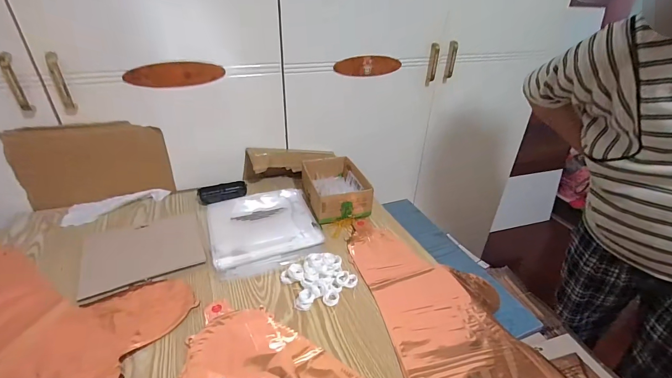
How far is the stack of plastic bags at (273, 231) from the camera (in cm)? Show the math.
Endpoints: (211, 253), (320, 228)
Actual span ≈ 23.7 cm
Span in pixels = √((320 - 211)² + (253 - 228)²) = 112 px
Focal length ≈ 320 px
Depth = focal length · actual span / span in pixels = 320 · 23.7 / 112 = 67.7 cm
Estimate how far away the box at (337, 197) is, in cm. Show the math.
Endpoints: (303, 190), (374, 191)
Actual span ≈ 16.5 cm
Span in pixels = √((374 - 303)² + (191 - 190)²) = 71 px
Depth = focal length · actual span / span in pixels = 320 · 16.5 / 71 = 74.4 cm
